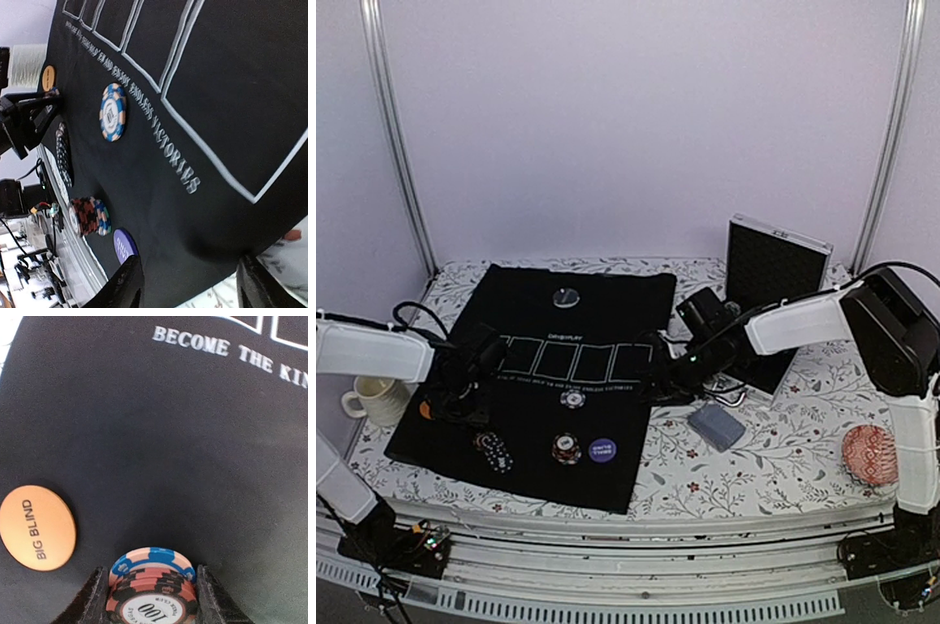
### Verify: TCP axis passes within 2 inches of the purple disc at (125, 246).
Nope

